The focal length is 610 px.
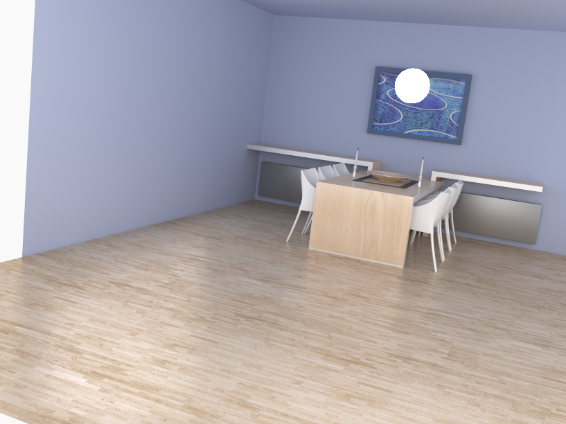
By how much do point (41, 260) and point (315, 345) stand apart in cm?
246

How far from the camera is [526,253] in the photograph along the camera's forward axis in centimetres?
752

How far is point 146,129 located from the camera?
249 inches

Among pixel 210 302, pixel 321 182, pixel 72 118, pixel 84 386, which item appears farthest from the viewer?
pixel 321 182

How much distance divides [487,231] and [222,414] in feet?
19.2

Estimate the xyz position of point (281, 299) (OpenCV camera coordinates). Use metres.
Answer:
(-0.01, 0.67, 4.73)

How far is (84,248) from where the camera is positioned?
5.50m

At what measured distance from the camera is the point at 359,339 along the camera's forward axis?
13.5 feet

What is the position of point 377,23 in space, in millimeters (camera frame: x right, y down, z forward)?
(1269, -2534, 8220)

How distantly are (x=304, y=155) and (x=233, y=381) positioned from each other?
535 centimetres

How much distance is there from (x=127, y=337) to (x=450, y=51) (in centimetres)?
595

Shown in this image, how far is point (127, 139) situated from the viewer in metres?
6.06

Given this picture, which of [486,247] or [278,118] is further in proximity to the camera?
[278,118]

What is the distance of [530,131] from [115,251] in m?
5.26

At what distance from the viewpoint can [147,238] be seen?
20.0 feet

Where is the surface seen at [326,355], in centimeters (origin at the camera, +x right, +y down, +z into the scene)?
(27, 87, 377)

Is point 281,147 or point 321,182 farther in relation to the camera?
point 281,147

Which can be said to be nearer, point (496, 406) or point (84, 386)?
point (84, 386)

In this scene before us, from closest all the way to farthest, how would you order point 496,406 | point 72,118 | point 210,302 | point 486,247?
point 496,406
point 210,302
point 72,118
point 486,247

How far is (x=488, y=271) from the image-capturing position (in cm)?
641

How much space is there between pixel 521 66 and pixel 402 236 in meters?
3.13

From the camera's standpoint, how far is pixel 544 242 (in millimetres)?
7786

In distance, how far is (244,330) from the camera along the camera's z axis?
4013 millimetres
